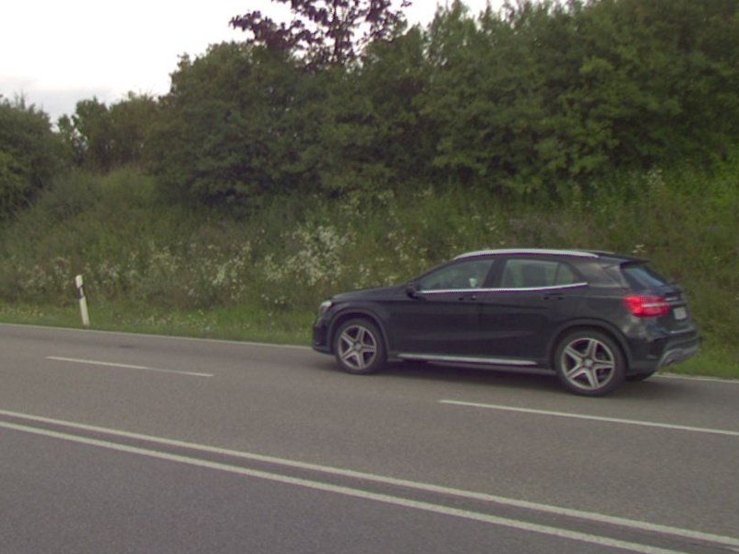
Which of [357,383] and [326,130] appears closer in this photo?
[357,383]

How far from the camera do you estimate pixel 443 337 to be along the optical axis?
11.1 m

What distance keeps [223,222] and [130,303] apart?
3.48 meters

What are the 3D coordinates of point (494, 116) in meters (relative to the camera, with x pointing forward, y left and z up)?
(19.01, -2.36, 3.09)

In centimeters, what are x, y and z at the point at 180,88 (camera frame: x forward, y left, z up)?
(2349, 490, 481)

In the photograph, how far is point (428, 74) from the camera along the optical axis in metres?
20.7

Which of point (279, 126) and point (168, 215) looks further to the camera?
point (168, 215)

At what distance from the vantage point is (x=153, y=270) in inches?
850

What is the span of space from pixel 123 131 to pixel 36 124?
15.9 ft

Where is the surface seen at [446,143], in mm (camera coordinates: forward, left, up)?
(19520, -1500, 2678)

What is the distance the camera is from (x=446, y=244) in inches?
753

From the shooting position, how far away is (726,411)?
9784 mm

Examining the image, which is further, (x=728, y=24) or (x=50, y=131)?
(x=50, y=131)

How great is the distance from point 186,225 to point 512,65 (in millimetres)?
8969

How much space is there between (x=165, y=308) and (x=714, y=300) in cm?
1288

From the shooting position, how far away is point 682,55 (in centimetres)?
1864

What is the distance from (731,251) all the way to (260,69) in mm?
11371

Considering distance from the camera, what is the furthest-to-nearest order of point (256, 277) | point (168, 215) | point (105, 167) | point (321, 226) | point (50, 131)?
point (105, 167) → point (50, 131) → point (168, 215) → point (321, 226) → point (256, 277)

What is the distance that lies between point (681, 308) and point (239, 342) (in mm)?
8195

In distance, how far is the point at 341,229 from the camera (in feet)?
68.5

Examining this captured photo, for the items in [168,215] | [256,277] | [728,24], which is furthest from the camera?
[168,215]

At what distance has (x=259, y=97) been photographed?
22.8 meters

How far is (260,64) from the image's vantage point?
81.9 feet
